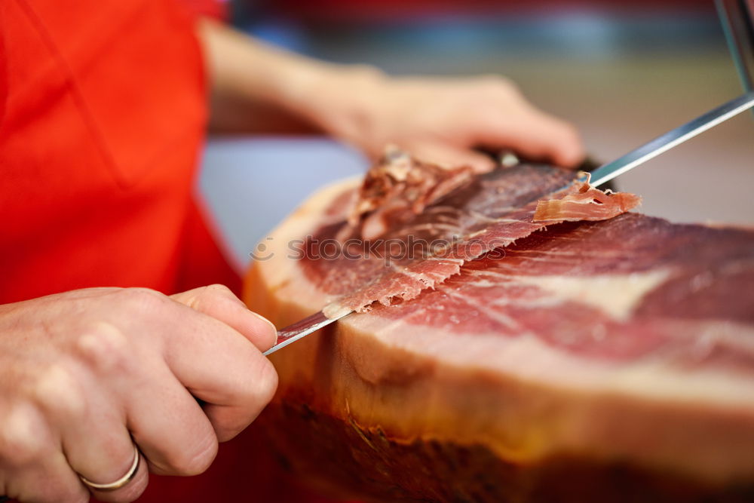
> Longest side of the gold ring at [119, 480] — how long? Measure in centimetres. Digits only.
2.0
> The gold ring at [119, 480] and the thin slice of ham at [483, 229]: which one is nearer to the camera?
gold ring
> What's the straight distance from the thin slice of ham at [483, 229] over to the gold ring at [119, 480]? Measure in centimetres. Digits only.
17.3
